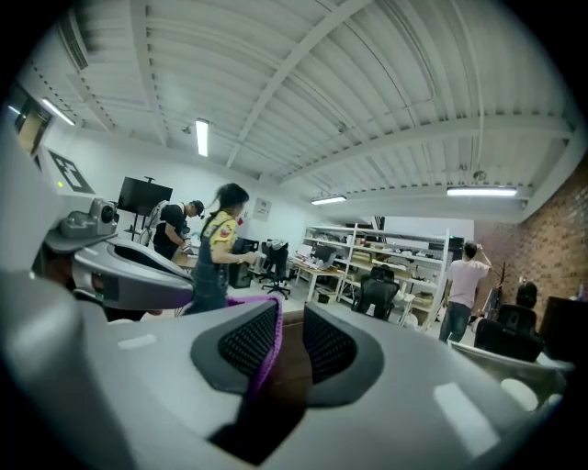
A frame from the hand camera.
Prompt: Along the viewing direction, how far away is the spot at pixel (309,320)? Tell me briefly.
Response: 8.6 centimeters or so.

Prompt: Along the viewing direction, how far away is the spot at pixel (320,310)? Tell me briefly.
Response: 8.6 centimeters or so.

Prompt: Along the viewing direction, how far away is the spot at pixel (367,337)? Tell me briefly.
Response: 5.5 centimeters or so.

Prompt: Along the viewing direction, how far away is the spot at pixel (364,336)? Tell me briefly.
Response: 5.5 centimeters or so.

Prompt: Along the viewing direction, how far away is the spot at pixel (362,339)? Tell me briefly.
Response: 5.4 centimeters or so.

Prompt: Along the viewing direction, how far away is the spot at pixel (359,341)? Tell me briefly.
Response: 5.2 centimeters or so.

